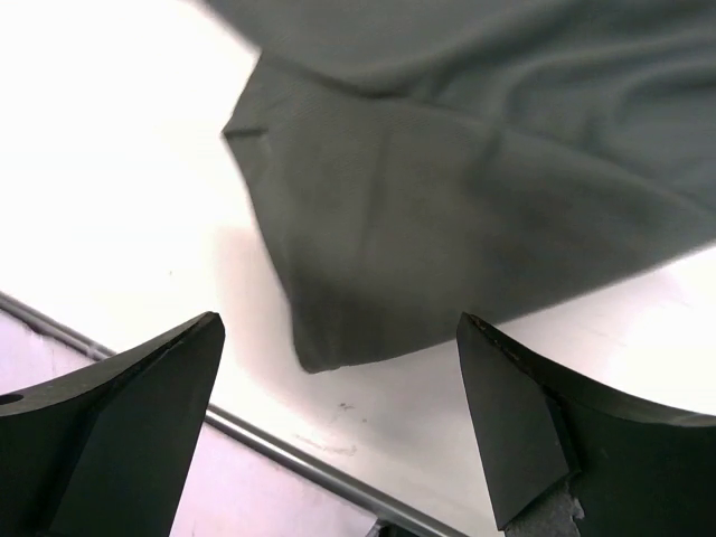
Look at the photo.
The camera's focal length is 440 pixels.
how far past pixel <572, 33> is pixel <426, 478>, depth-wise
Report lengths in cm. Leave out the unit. 8.9
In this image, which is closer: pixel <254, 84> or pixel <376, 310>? pixel <254, 84>
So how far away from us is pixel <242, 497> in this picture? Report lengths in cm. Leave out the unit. 26.4
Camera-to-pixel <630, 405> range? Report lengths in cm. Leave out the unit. 7.4
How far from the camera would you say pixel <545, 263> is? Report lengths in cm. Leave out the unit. 16.8
